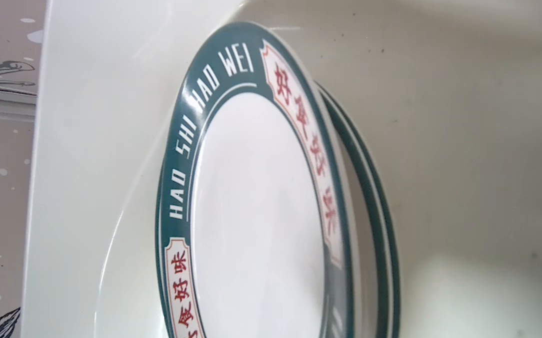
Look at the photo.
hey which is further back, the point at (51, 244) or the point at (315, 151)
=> The point at (51, 244).
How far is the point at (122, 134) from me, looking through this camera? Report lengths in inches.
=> 8.6 inches.
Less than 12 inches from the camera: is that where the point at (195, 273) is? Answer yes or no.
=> Yes.
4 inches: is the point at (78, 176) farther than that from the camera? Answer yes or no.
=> Yes.
